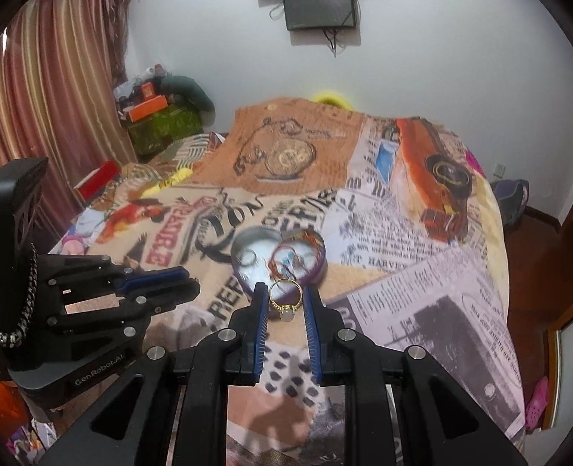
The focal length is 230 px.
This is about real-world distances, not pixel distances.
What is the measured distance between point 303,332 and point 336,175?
0.358 m

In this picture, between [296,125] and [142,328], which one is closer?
[142,328]

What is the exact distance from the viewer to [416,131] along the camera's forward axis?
575 mm

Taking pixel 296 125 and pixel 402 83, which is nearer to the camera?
pixel 296 125

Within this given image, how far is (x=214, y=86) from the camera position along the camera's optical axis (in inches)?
54.86

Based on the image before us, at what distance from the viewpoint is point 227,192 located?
0.504 m

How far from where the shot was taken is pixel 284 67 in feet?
3.810

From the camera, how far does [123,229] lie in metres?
0.336

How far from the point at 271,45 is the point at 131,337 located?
1557mm

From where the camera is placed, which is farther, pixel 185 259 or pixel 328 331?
pixel 185 259

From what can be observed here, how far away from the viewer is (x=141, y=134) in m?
1.336

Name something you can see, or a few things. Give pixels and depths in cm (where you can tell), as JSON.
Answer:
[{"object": "gold ring", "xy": [286, 315]}, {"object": "tin", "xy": [319, 273], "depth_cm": 22.4}, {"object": "dark screen", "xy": [319, 7]}]

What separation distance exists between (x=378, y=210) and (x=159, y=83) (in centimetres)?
160.4

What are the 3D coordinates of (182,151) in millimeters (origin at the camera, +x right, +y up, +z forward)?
(-515, 407, 1022)

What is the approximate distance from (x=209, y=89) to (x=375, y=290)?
70.07 inches

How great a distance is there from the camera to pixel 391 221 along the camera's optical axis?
0.295 meters

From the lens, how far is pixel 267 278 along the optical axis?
224 mm

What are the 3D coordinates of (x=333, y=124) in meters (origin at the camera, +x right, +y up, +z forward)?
(0.136, 0.312, 0.606)
